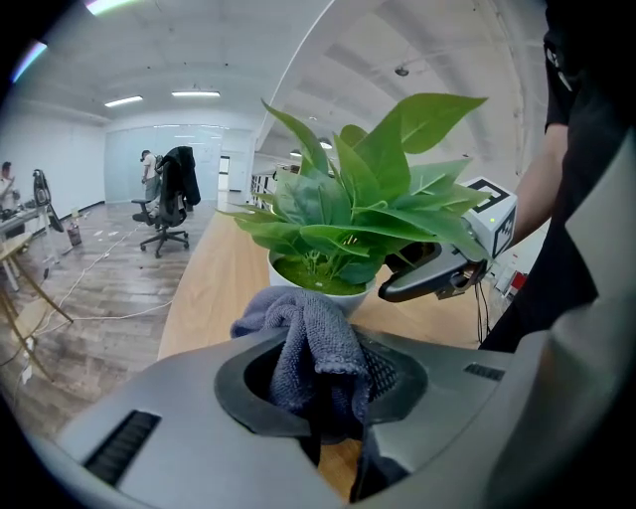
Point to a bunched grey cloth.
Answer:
(313, 343)

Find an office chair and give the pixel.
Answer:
(170,204)

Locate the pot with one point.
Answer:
[283, 281]

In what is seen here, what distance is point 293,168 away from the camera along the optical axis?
77.1cm

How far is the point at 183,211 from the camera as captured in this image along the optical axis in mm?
1374

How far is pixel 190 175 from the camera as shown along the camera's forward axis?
121.2 centimetres

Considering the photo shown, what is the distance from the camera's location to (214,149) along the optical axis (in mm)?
3397
